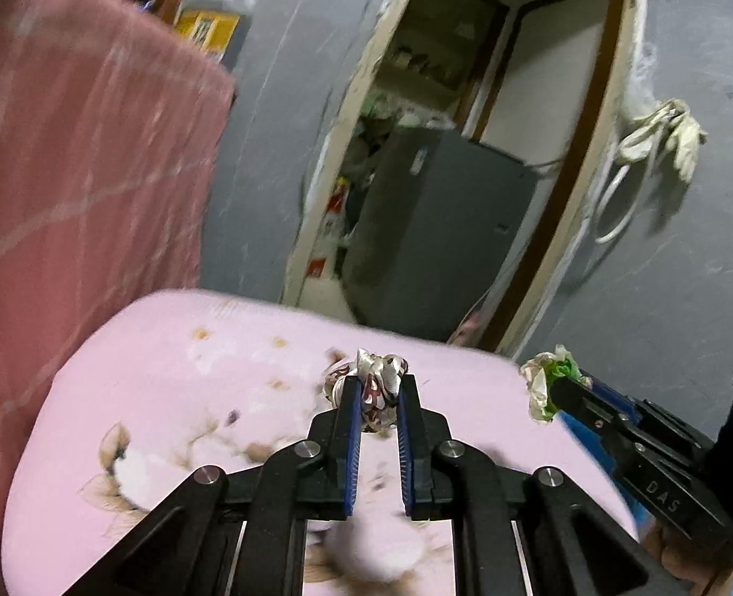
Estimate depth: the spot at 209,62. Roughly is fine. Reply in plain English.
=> The spot at 209,62 sits about 29 centimetres away.
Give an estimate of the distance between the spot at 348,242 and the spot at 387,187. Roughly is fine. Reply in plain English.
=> ~46 centimetres
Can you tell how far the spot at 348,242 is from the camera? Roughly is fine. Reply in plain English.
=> That's 169 centimetres.
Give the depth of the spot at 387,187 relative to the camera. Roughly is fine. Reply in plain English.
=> Approximately 130 centimetres.
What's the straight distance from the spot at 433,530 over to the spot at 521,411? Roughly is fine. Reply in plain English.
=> roughly 19 centimetres
